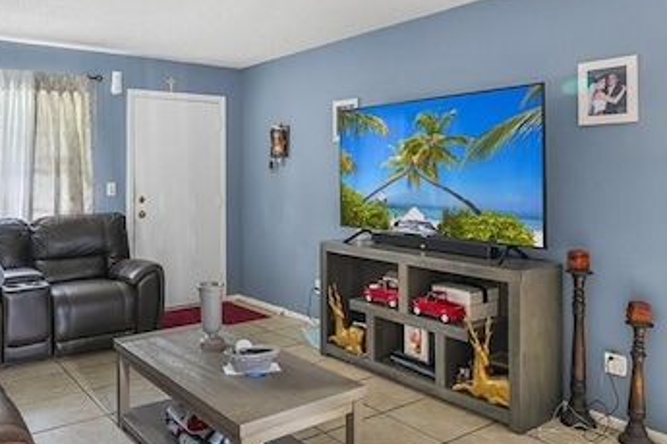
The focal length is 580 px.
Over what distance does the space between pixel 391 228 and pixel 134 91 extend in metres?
2.70

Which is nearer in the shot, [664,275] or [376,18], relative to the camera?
[664,275]

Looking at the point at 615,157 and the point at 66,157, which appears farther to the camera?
the point at 66,157

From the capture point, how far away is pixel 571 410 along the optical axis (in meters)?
3.19

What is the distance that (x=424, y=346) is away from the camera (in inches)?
142

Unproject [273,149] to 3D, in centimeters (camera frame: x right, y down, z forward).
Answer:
(-57, -68, 526)

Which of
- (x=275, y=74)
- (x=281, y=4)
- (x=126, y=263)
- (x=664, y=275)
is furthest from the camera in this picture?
(x=275, y=74)

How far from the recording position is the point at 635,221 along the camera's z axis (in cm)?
303

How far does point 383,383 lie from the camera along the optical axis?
3677 millimetres

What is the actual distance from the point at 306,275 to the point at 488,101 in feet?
7.60

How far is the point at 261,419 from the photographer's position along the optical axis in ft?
6.68

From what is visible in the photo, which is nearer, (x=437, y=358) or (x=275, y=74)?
(x=437, y=358)

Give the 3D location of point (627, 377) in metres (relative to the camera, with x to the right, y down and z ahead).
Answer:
(1.42, 0.75, 3.10)

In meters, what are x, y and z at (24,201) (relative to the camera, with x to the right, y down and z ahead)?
(-2.50, -0.16, 4.37)

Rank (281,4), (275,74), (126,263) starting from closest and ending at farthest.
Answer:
(281,4) < (126,263) < (275,74)

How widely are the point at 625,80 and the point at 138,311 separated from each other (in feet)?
11.0

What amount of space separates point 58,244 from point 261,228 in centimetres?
191

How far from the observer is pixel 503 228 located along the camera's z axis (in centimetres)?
329

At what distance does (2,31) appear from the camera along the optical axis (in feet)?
13.1

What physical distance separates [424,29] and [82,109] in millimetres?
2851

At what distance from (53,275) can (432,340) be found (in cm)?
279

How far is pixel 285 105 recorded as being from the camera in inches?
203

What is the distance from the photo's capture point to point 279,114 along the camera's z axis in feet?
17.2
